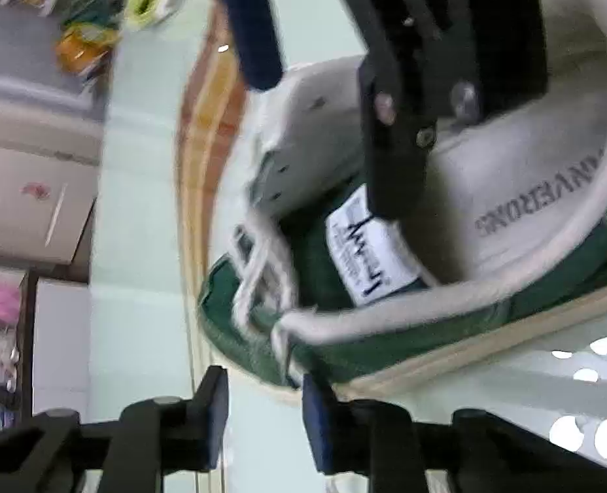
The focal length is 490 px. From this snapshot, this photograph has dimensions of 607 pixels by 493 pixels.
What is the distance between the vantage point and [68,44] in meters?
2.118

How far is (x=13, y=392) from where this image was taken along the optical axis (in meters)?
1.439

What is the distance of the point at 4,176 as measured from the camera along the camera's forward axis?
7.561 ft

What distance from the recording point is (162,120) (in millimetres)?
471

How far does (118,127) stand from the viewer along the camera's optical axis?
0.621m

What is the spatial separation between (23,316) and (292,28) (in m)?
1.533

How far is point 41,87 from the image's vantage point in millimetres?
2151

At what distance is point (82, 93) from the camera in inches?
90.23

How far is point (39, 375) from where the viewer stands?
4.705 ft

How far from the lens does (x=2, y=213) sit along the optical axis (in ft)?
8.033

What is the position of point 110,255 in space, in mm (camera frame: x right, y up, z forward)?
(-224, -9, 539)

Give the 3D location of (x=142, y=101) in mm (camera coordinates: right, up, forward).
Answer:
(-189, 175, 543)

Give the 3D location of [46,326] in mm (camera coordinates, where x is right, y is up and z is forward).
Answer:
(-879, -269, 1502)
